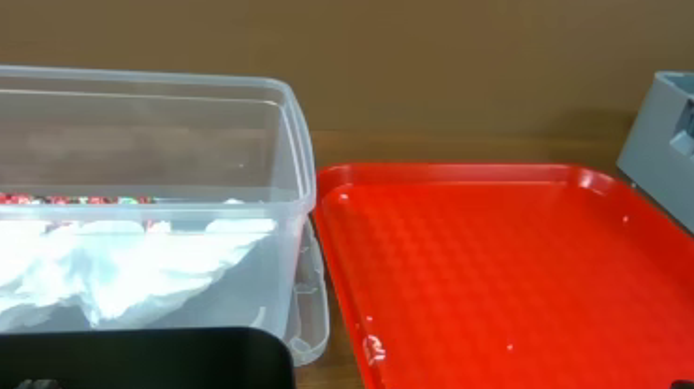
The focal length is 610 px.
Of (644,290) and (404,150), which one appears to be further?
(404,150)

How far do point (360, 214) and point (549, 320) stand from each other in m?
0.17

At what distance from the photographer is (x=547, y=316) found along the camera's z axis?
15.56 inches

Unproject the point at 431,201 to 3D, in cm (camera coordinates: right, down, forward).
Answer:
(7.2, 0.6, 51.4)

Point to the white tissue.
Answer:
(90, 260)

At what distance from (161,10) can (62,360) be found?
354 mm

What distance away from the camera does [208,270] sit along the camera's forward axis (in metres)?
0.30

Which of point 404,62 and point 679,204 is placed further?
point 404,62

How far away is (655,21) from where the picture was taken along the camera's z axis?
2.104 feet

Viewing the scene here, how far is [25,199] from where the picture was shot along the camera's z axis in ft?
1.42

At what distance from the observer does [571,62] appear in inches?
25.51

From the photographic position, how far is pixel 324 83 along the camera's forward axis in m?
0.61

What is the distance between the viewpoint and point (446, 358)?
1.159ft

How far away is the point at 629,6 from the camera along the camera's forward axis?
0.63 metres

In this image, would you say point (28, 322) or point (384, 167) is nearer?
point (28, 322)

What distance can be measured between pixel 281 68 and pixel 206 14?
0.09m

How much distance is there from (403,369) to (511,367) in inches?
2.55

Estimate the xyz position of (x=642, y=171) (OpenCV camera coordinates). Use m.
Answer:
(0.292, -0.023, 0.587)
